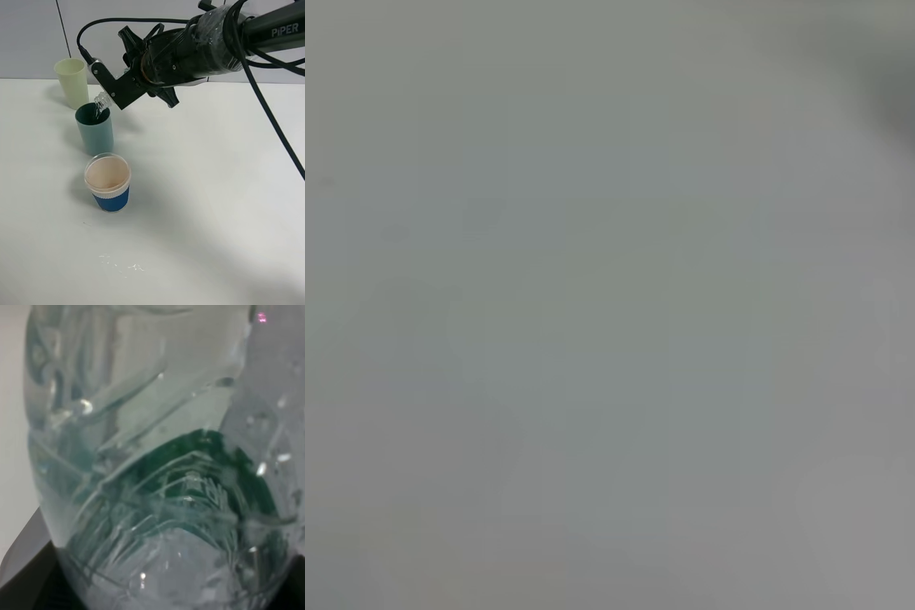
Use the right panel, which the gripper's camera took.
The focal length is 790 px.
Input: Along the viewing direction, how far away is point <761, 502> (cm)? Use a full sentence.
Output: In camera coordinates, point <761, 502> has a depth of 26.8 centimetres.
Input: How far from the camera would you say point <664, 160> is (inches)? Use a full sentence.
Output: The distance between the lens and point <664, 160> is 12.9 inches.
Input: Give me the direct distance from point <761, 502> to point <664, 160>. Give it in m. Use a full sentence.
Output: The actual distance between point <761, 502> and point <664, 160> is close to 0.139 metres.
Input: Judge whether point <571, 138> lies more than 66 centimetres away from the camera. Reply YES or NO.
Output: NO
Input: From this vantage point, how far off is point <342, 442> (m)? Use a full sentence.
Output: In this image, the depth of point <342, 442> is roughly 0.277 metres.
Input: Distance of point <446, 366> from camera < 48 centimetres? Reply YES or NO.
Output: YES
